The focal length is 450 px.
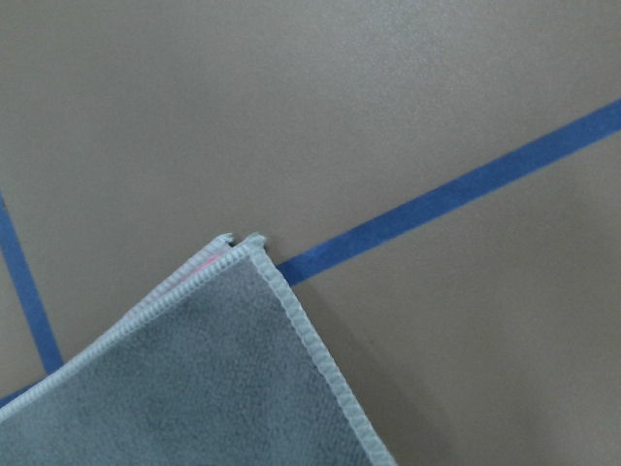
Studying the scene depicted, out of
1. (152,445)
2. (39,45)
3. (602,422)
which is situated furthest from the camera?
(39,45)

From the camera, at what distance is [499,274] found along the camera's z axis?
16.5 centimetres

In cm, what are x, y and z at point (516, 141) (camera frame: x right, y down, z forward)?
(7.6, -3.3, 16.6)

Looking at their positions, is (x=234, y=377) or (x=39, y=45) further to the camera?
(x=39, y=45)

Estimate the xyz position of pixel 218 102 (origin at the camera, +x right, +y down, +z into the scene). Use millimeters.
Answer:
(-39, -55, 190)

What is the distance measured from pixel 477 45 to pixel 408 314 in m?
0.106

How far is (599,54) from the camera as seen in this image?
16.2 centimetres

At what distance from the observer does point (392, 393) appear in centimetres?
16.9

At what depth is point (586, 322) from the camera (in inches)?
6.23

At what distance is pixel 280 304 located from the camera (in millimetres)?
172

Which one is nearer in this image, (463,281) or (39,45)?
(463,281)

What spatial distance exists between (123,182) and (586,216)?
18.5cm

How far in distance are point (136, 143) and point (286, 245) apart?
0.267 ft

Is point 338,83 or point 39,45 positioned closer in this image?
point 338,83

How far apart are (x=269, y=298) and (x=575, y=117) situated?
0.433 ft

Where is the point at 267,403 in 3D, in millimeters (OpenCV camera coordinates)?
(-17, 66, 173)

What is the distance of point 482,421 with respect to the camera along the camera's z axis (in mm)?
163

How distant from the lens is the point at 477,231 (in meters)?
0.167

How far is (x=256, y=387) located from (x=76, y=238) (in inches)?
4.11

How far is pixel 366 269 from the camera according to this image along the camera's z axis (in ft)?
0.570

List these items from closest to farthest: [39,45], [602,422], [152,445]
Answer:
[602,422] < [152,445] < [39,45]

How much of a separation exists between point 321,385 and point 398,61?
0.128 meters

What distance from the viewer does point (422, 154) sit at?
0.565 ft
